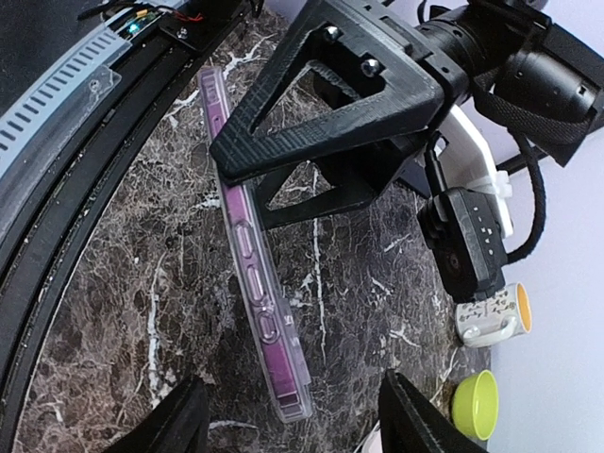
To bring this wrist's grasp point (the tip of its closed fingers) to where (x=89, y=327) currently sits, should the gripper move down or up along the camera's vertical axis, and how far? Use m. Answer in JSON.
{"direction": "down", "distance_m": 0.019}

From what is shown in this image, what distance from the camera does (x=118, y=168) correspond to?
9.58 inches

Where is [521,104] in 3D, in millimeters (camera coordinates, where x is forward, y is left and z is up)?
(140, -127, 68)

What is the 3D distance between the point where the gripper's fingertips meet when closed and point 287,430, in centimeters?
20.3

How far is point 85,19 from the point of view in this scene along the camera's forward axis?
25.8 cm

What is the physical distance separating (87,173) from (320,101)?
1.157ft

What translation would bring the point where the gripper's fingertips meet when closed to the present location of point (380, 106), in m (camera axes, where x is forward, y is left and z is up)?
(0.005, -0.028, 0.091)

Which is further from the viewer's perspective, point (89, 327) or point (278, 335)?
point (89, 327)

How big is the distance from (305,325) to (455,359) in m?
0.317

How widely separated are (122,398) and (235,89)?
34.3cm

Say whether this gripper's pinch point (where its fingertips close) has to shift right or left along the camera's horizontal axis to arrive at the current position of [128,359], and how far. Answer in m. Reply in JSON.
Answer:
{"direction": "left", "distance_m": 0.118}

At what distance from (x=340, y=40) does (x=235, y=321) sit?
0.227m

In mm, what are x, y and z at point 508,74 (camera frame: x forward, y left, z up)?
(139, -121, 86)

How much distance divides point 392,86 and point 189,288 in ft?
0.702

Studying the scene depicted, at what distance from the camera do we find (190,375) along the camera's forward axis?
221mm

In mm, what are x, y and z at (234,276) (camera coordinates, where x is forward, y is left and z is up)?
(278, 51, -44)

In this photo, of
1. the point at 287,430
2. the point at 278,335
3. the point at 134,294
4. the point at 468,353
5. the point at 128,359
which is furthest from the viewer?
the point at 468,353

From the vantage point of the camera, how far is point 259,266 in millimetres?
101

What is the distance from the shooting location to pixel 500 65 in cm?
15.1

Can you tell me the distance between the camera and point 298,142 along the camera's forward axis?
0.104 m

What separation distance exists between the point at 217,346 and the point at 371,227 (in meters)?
0.264

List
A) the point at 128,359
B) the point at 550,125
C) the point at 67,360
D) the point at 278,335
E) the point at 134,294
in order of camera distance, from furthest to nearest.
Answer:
1. the point at 134,294
2. the point at 128,359
3. the point at 67,360
4. the point at 550,125
5. the point at 278,335

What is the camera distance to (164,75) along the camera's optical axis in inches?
11.98

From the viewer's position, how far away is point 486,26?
14.9 centimetres

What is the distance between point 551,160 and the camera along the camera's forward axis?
639 mm

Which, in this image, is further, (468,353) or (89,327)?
(468,353)

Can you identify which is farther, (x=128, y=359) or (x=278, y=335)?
(x=128, y=359)
